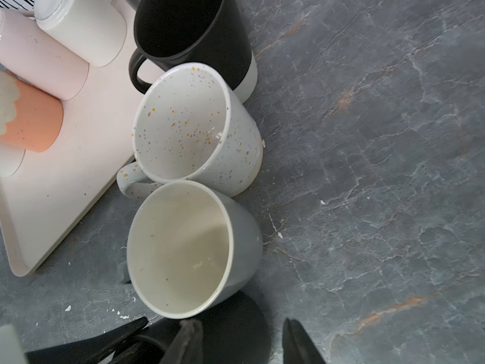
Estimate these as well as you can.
The sideways and vertical offset from the gripper's axis to the speckled mug seen at (196, 136) is 0.046 m left and 0.013 m up.
The sideways and vertical offset from the gripper's axis to the black mug seen at (188, 26) is 0.049 m left and 0.112 m up.
The sideways and vertical offset from the gripper's axis to the pink mug seen at (13, 39) is 0.283 m left and 0.105 m up.
